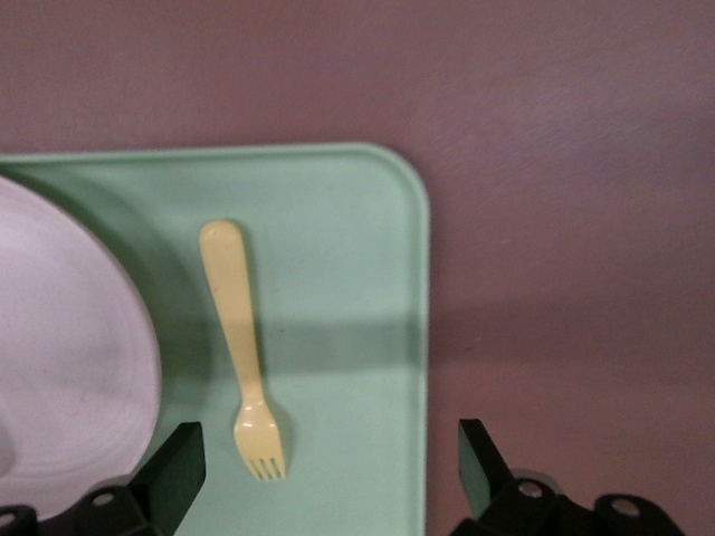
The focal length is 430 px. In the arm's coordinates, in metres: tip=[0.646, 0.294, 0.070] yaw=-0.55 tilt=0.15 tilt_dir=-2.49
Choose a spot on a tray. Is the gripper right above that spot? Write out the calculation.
Tray: pixel (333, 217)
Going straight down, the gripper lands at: (345, 350)
Offset right in the picture ≈ -0.003 m
Offset up in the picture ≈ 0.071 m
Picture right, in the arm's axes = (cos(yaw), sin(yaw)) = (cos(-0.55), sin(-0.55)) = (0.853, -0.523)
Picture up, in the arm's axes = (-sin(yaw), cos(yaw)) = (0.523, 0.853)
Move = offset right · picture right + offset up · picture up = -0.003 · (0.853, -0.523) + 0.071 · (0.523, 0.853) = (0.035, 0.062) m
New position = tip + move = (0.646, 0.294) + (0.035, 0.062) = (0.681, 0.356) m
Length of the move = √(0.035² + 0.062²) = 0.071 m
Lined up (within 0.02 m)? 0.071 ≥ 0.02, so no
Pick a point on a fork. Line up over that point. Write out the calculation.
Fork: pixel (257, 436)
Going straight down, the gripper lands at: (345, 350)
Offset right in the picture ≈ -0.050 m
Offset up in the picture ≈ -0.051 m
Picture right, in the arm's axes = (cos(yaw), sin(yaw)) = (cos(-0.55), sin(-0.55)) = (0.853, -0.523)
Picture up, in the arm's axes = (-sin(yaw), cos(yaw)) = (0.523, 0.853)
Move = offset right · picture right + offset up · picture up = -0.050 · (0.853, -0.523) + (-0.051) · (0.523, 0.853) = (-0.069, -0.017) m
New position = tip + move = (0.646, 0.294) + (-0.069, -0.017) = (0.577, 0.277) m
Length of the move = √((-0.069)² + (-0.017)²) = 0.071 m
Lined up before moving (within 0.02 m)? 0.071 ≥ 0.02, so no
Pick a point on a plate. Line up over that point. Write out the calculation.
Plate: pixel (80, 379)
Going straight down, the gripper lands at: (345, 350)
Offset right in the picture ≈ -0.144 m
Offset up in the picture ≈ -0.016 m
Picture right, in the arm's axes = (cos(yaw), sin(yaw)) = (cos(-0.55), sin(-0.55)) = (0.853, -0.523)
Picture up, in the arm's axes = (-sin(yaw), cos(yaw)) = (0.523, 0.853)
Move = offset right · picture right + offset up · picture up = -0.144 · (0.853, -0.523) + (-0.016) · (0.523, 0.853) = (-0.131, 0.062) m
New position = tip + move = (0.646, 0.294) + (-0.131, 0.062) = (0.515, 0.356) m
Length of the move = √((-0.131)² + 0.062²) = 0.145 m
Lined up before moving (within 0.02 m)? 0.145 ≥ 0.02, so no
